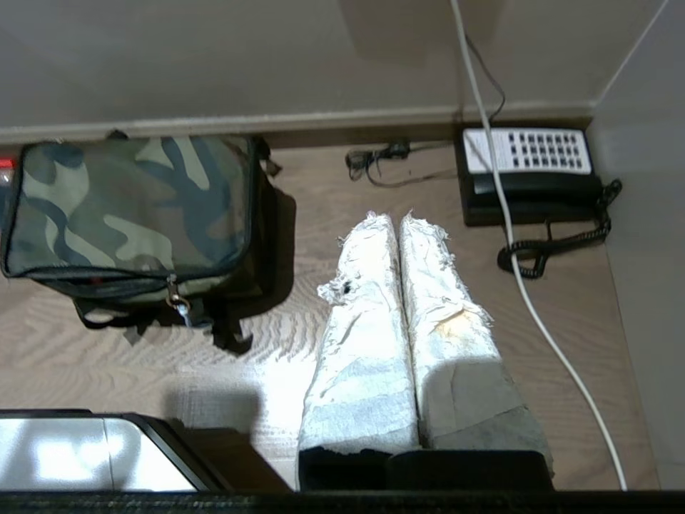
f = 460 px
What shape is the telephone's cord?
Coiled, like a spiral
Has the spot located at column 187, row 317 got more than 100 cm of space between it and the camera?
No
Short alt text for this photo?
Gripper above floor with bag and telephone
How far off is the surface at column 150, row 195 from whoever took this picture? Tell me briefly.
Depth: 59.0 cm.
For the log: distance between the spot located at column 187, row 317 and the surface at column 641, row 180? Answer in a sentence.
They're about 63.2 cm apart.
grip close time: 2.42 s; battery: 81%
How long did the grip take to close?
The grip took 2.42 s to close.
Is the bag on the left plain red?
No, it has a camouflage pattern
